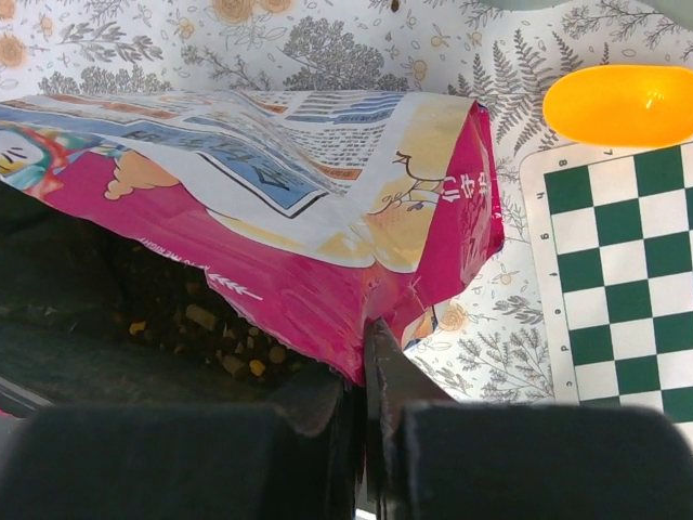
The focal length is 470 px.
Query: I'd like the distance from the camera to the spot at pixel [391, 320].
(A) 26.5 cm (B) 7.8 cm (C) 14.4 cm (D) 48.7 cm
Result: (C) 14.4 cm
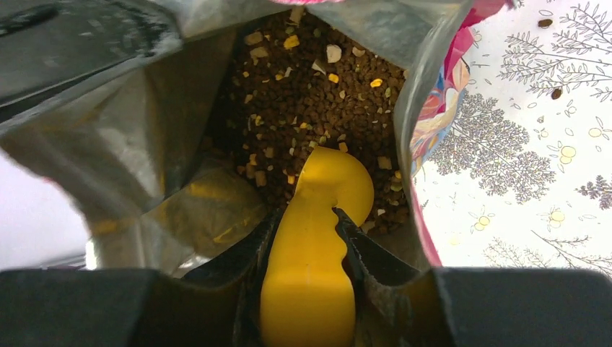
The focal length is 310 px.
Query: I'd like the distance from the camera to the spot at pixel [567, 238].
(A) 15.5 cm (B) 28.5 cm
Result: (B) 28.5 cm
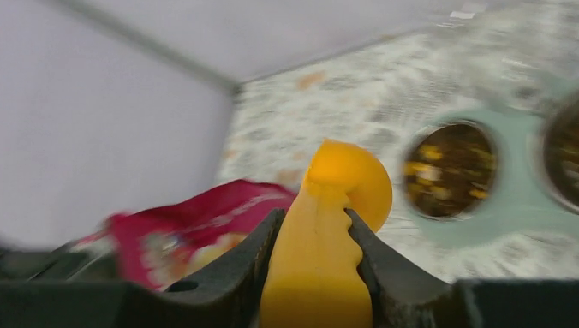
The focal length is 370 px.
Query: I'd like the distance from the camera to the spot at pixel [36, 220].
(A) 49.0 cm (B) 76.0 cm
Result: (B) 76.0 cm
